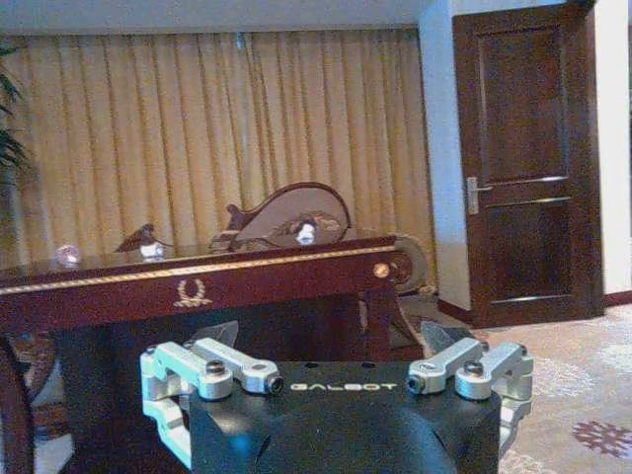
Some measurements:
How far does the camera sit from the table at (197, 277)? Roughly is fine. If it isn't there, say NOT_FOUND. ~104 centimeters
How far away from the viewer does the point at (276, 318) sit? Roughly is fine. ~146 centimeters
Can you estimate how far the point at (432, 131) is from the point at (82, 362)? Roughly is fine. ~261 centimeters
